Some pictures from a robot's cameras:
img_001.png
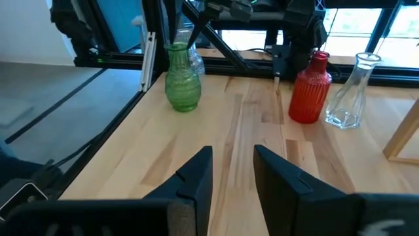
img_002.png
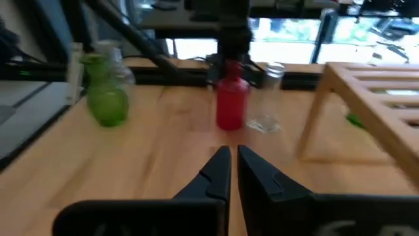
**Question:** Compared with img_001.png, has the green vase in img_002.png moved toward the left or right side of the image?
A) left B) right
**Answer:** A

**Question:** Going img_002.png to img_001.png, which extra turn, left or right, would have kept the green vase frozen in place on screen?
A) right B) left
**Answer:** A

